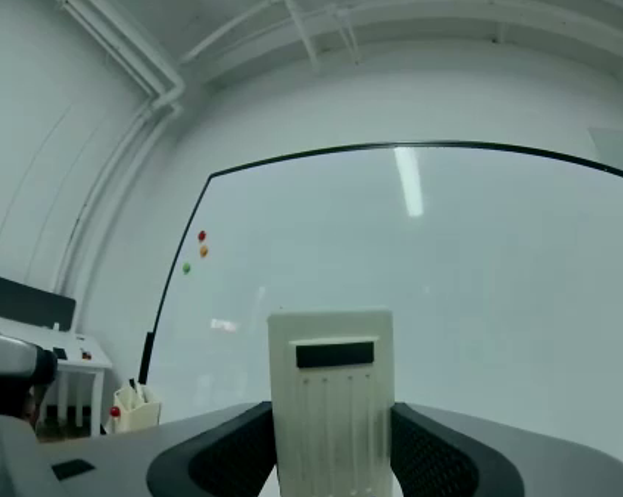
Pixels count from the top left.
additional distance pixel (158, 149) beyond pixel (189, 265) (cm): 122
pixel (150, 283) range from camera (cm): 125
depth offset pixel (254, 128) relative to pixel (367, 275) (cm): 111
pixel (240, 446) camera depth (cm): 6
viewer distance to pixel (287, 491) (cm): 6
